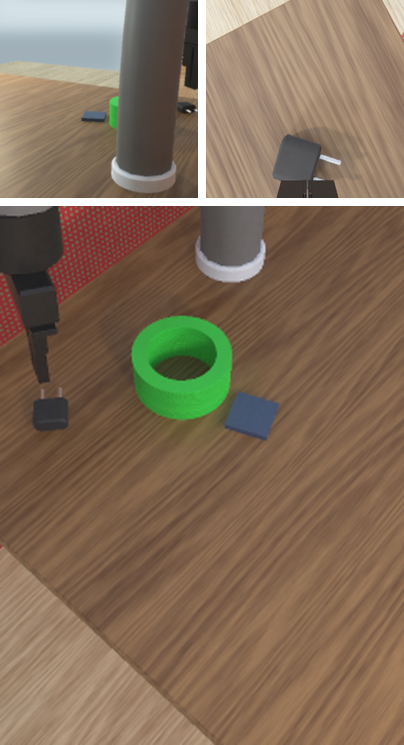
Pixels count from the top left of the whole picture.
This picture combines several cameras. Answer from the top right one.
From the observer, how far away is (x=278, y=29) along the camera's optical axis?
203 mm

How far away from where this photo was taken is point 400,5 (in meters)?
0.968

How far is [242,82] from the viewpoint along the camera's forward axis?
20.5cm

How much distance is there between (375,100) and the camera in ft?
0.623

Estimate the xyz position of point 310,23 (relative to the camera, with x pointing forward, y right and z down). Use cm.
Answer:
(19.9, 0.5, -6.7)

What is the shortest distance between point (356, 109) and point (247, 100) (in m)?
0.098

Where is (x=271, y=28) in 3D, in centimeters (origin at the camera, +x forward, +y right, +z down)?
(20.3, -3.1, -6.3)

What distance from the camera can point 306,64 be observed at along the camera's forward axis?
19.8cm

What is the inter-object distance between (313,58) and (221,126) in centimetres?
10.3

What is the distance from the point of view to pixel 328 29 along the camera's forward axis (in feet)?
0.647

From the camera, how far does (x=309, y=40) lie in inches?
7.83

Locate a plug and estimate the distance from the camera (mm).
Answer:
(299, 159), 177 mm

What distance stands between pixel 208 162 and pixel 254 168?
0.043 meters

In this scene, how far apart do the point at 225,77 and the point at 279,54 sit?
0.178 feet

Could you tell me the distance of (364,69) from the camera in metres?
0.192
